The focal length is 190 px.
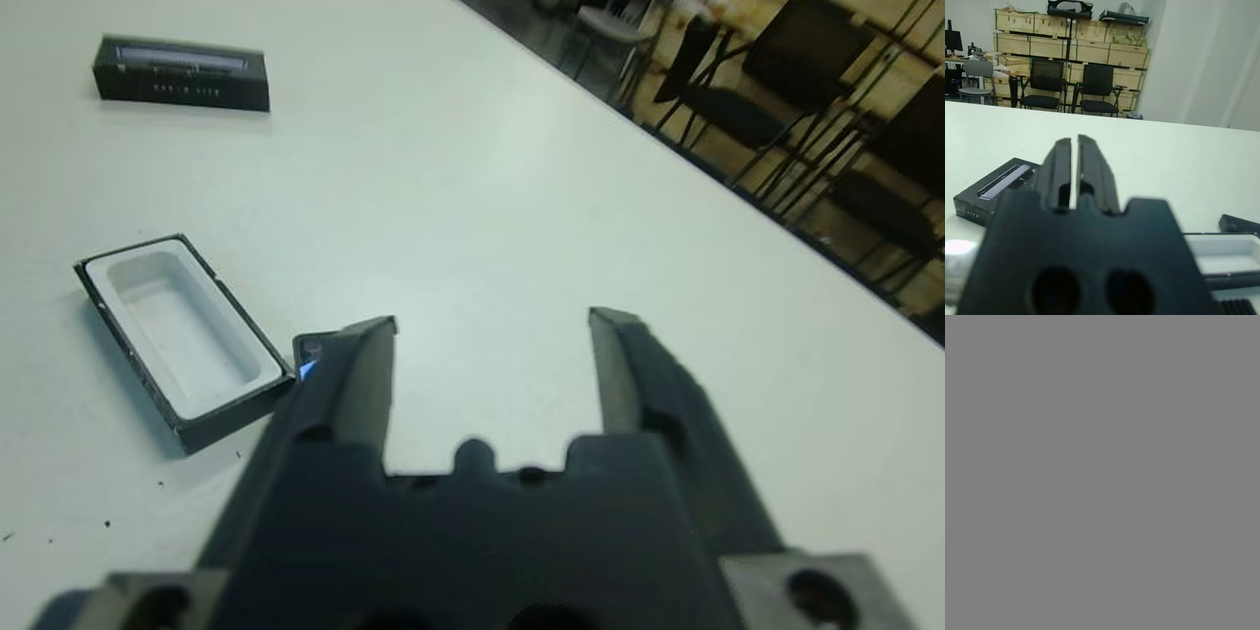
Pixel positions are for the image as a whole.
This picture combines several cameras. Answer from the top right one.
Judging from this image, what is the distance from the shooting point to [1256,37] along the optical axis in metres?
1.827

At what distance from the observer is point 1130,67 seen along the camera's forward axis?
219.5cm

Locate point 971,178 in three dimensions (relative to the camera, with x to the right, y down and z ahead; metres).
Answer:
(-0.189, 0.031, 0.255)

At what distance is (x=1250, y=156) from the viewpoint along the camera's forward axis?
54.1 centimetres

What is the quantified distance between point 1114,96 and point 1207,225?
7.073 feet

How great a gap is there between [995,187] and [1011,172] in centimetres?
3.8

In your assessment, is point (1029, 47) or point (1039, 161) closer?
point (1039, 161)

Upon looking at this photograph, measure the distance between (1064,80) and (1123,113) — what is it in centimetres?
78.9

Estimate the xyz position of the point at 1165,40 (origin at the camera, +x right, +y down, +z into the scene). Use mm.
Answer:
(611, -1161, 2039)

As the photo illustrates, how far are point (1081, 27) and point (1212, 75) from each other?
4.624 ft

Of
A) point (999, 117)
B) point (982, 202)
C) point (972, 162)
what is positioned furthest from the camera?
point (999, 117)

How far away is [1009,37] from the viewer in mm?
1951

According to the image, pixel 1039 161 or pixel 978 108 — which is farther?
pixel 978 108

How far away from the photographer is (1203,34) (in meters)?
1.985

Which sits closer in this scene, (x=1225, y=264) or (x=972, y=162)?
(x=1225, y=264)

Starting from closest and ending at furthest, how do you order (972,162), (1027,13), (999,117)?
(972,162) → (999,117) → (1027,13)

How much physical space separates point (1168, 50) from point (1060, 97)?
1.192 metres

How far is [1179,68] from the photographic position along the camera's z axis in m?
2.137

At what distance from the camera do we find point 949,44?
2370 mm

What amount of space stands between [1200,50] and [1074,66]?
124.5cm

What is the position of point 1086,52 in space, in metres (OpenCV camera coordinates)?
(-0.172, -1.118, 2.071)

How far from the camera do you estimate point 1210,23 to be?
1951 millimetres

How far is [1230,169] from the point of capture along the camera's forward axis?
44.3 cm
